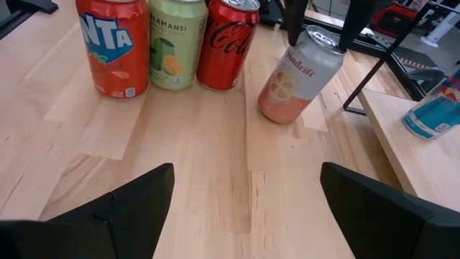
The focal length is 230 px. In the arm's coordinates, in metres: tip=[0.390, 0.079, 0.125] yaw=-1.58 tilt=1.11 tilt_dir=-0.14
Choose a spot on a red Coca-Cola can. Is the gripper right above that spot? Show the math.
Red Coca-Cola can: pixel (233, 18)
Where the gripper would land: (200, 251)
Offset right in the image ≈ -0.001 m
Offset up in the image ≈ 0.215 m
Image right, in the arm's axes = (cos(yaw), sin(yaw)) = (cos(-1.58), sin(-1.58)) = (-0.009, -1.000)
Image up, in the arm's axes = (-sin(yaw), cos(yaw)) = (1.000, -0.009)
Move = offset right × image right + offset up × image up = -0.001 × (-0.009, -1.000) + 0.215 × (1.000, -0.009) = (0.215, -0.001) m
New position = tip + move = (0.390, 0.079) + (0.215, -0.001) = (0.605, 0.078) m
Length of the move = √(0.215² + (-0.001)²) = 0.215 m
Lined up (within 0.02 m)? 0.215 ≥ 0.02, so no
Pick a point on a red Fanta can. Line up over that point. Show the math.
Red Fanta can: pixel (113, 19)
Where the gripper would land: (200, 251)
Offset right in the image ≈ -0.114 m
Offset up in the image ≈ 0.158 m
Image right, in the arm's axes = (cos(yaw), sin(yaw)) = (cos(-1.58), sin(-1.58)) = (-0.009, -1.000)
Image up, in the arm's axes = (-sin(yaw), cos(yaw)) = (1.000, -0.009)
Move = offset right × image right + offset up × image up = -0.114 × (-0.009, -1.000) + 0.158 × (1.000, -0.009) = (0.159, 0.113) m
New position = tip + move = (0.390, 0.079) + (0.159, 0.113) = (0.549, 0.192) m
Length of the move = √(0.159² + 0.113²) = 0.195 m
Lined up before the move (within 0.02 m)? 0.195 ≥ 0.02, so no
